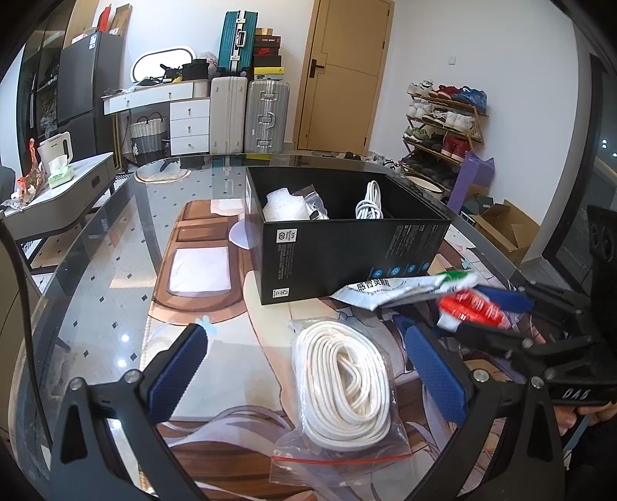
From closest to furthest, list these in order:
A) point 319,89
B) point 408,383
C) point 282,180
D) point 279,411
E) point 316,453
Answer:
point 316,453 < point 279,411 < point 408,383 < point 282,180 < point 319,89

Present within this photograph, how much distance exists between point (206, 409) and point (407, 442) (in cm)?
12.5

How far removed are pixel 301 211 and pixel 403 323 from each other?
0.426 feet

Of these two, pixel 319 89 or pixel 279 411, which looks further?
pixel 319 89

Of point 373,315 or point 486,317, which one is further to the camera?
point 373,315

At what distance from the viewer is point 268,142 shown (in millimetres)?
1847

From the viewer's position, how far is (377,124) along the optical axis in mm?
2371

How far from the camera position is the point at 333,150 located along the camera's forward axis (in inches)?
100.72

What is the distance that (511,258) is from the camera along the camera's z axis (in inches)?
35.27

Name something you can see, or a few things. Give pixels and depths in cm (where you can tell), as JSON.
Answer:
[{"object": "foil pouch", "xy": [386, 293], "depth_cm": 15.5}, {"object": "bagged rope coil", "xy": [343, 382]}, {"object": "bubble-wrap roll", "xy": [285, 208], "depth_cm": 20.5}, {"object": "coiled cable", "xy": [369, 202]}, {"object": "box", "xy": [347, 254], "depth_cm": 17.7}, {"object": "counter", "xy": [116, 278], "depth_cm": 17.7}]

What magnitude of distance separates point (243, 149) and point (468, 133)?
1799mm

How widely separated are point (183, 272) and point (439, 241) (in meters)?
0.246

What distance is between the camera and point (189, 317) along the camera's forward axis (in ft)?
0.526

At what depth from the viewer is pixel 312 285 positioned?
7.31 inches

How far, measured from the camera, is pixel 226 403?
0.116 meters

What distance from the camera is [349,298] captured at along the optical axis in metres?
0.180

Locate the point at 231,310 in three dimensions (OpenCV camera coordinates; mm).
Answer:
(-59, 42, 174)

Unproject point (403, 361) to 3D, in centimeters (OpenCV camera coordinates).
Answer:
(7.3, 7.9, 15.5)
